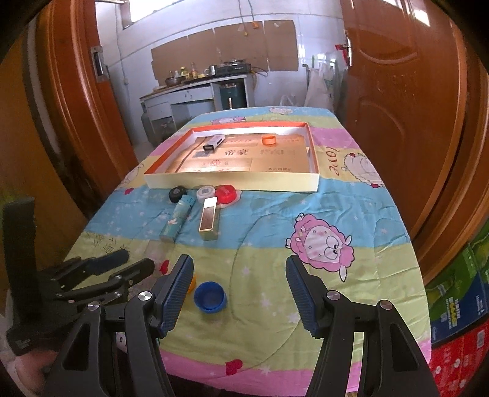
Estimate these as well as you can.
If this image loads line by line from the bottom up, which of the red cap near <225, 192> or the blue cap near <209, 295> appears on screen first?
the blue cap
After exchanging the positions of the red cap near <225, 192> and the blue cap near <209, 295>, would the camera see the blue cap near <209, 295> as the more distant of the two?
yes
